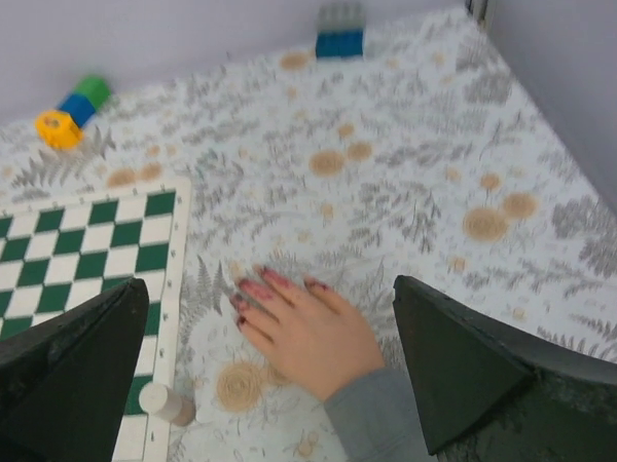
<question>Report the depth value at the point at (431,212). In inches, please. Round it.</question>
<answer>approximately 18 in</answer>
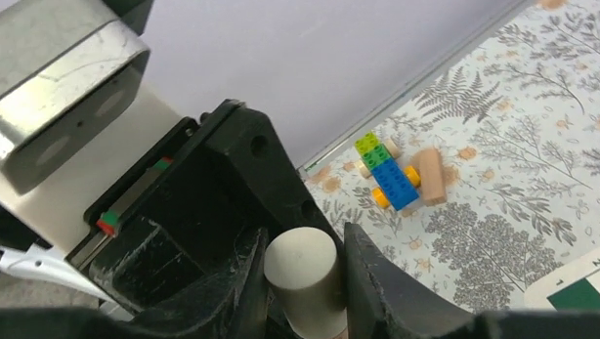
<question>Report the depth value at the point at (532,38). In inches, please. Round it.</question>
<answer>approximately 23 in</answer>
